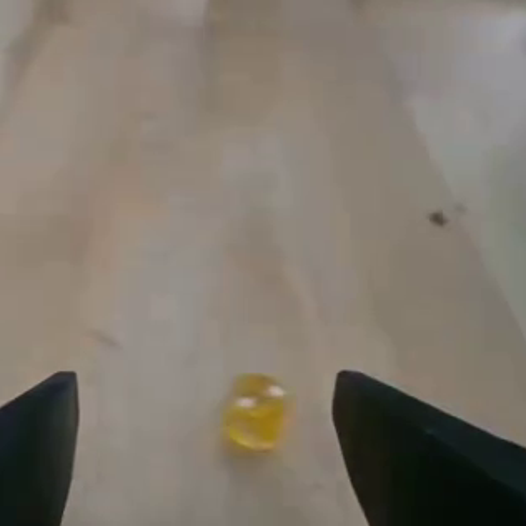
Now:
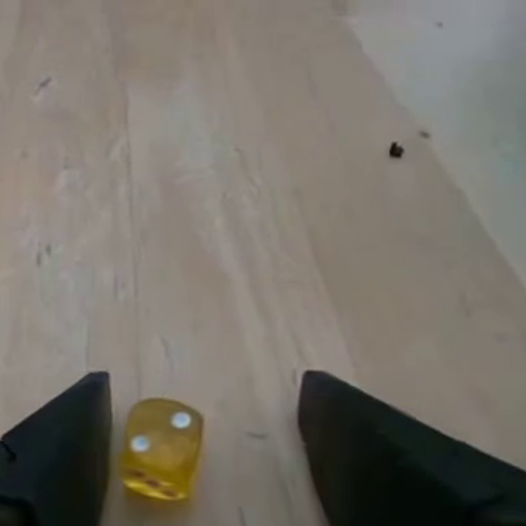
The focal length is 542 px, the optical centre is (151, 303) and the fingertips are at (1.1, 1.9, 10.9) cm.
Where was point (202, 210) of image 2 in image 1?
[278, 241]
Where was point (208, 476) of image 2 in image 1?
[292, 434]
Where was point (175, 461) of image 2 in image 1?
[266, 421]
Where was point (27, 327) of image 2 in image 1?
[147, 310]
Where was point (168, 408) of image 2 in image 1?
[264, 382]
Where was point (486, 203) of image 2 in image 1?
[504, 273]
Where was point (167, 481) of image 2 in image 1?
[258, 435]
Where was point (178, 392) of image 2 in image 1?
[263, 374]
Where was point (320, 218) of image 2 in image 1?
[371, 263]
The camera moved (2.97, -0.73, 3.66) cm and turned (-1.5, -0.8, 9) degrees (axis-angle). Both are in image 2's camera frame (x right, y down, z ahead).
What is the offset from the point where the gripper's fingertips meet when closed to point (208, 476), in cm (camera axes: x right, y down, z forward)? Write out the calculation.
Match in image 1: (292, 434)
Lens distortion: small
Corrected for the turn = (292, 434) rotated by (1.5, 0.8, -9) degrees = (317, 395)
Parallax in x = 317 - 208 = 109 px
Pixels from centre = 317 - 151 = 166 px
Depth = (focal length * move right - pixels from centre * move ahead) / parallax = (542 * 2.97 - 166 * 3.66) / 109 = (1609.74 - 607.56) / 109 = 1002.18 / 109 = 9.2 cm
Right of the camera = (x - centre x) * depth / focal length = (208 - 151) * 9.2 / 542 = 1.0 cm
Down from the camera = (y - centre y) * depth / focal length = (476 - 303) * 9.2 / 542 = 2.9 cm
Offset = (right, down, depth) - fingertips = (1.0, 2.9, 9.2) - (1.1, 1.9, 10.9) = (-0.1, 1.0, -1.7) cm
Between the fingers? yes
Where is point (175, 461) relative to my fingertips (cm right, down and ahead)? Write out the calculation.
Match in image 1: (266, 421)
Lens distortion: small
Corrected for the turn = (266, 421) rotated by (1.5, 0.8, -9) degrees = (289, 387)
Parallax in x = 289 - 175 = 114 px
Pixels from centre = 289 - 151 = 138 px
Depth = (focal length * move right - pixels from centre * move ahead) / parallax = (542 * 2.97 - 138 * 3.66) / 114 = (1609.74 - 505.08) / 114 = 1104.66 / 114 = 9.7 cm
Right of the camera = (x - centre x) * depth / focal length = (175 - 151) * 9.7 / 542 = 0.4 cm
Down from the camera = (y - centre y) * depth / focal length = (461 - 303) * 9.7 / 542 = 2.8 cm
Offset = (right, down, depth) - fingertips = (0.4, 2.8, 9.7) - (1.1, 1.9, 10.9) = (-0.7, 0.9, -1.2) cm
Between the fingers? yes
